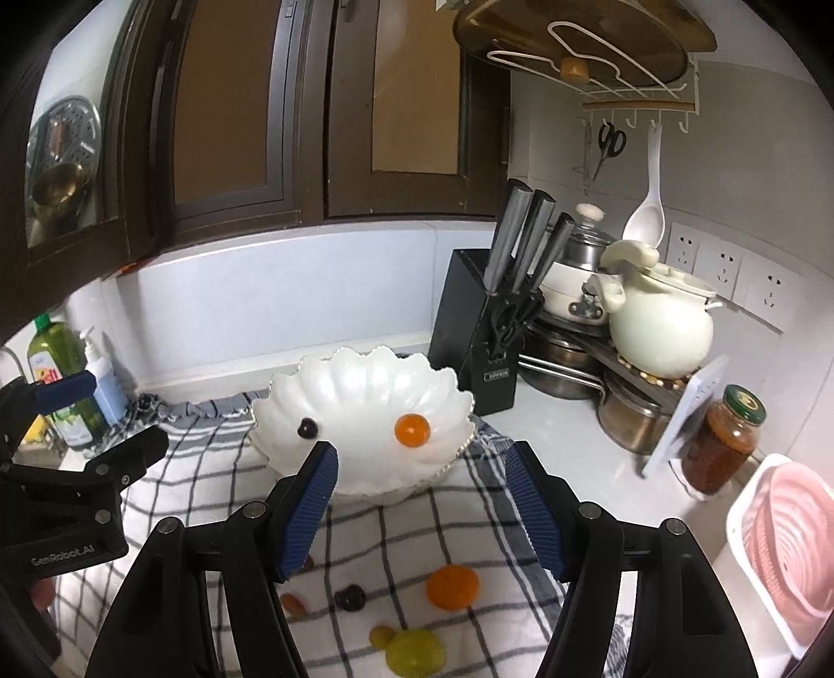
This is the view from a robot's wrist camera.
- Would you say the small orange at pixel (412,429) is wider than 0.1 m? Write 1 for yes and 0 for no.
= 0
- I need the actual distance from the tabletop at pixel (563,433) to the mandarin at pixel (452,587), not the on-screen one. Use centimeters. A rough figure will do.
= 30
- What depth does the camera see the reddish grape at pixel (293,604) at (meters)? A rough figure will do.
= 0.21
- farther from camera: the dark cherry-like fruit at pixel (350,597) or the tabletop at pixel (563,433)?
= tabletop
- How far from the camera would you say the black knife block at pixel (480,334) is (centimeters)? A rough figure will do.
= 41
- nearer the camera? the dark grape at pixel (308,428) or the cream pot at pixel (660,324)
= cream pot
